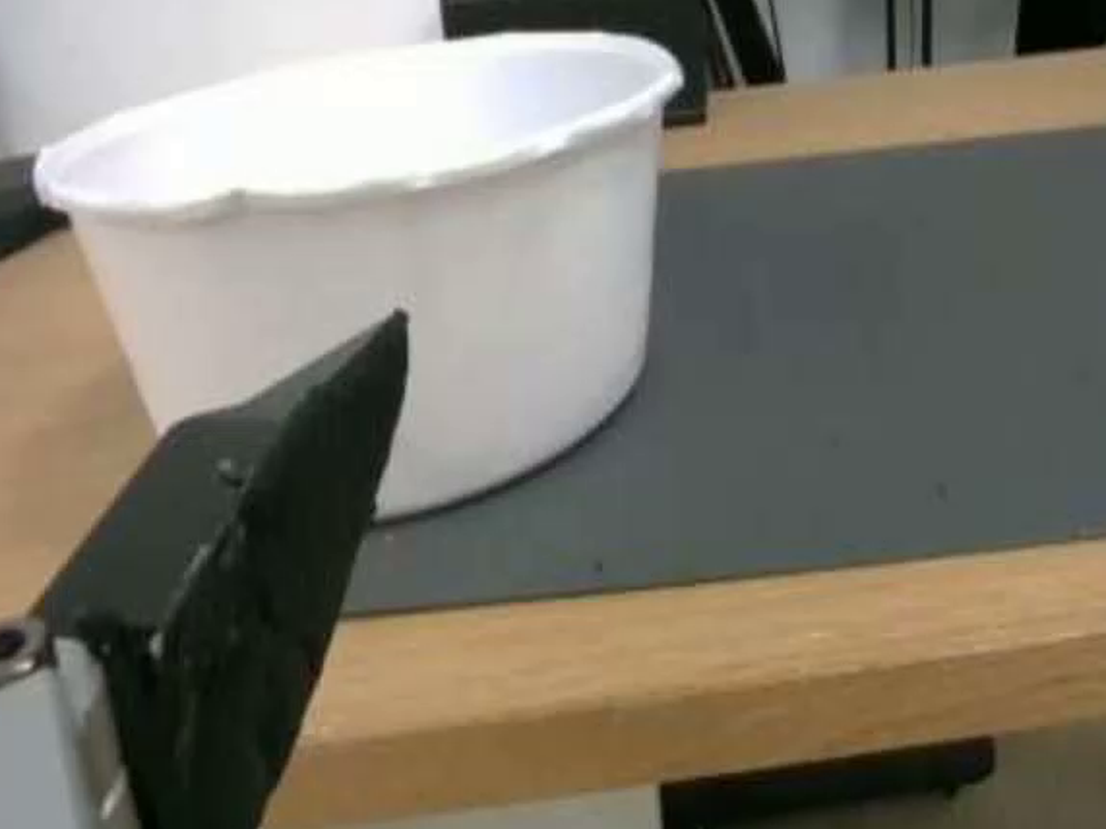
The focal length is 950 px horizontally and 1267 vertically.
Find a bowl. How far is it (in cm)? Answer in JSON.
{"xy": [405, 233], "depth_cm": 27.6}
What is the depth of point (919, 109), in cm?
73.3
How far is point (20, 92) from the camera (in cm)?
83.8
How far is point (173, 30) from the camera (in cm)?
83.2
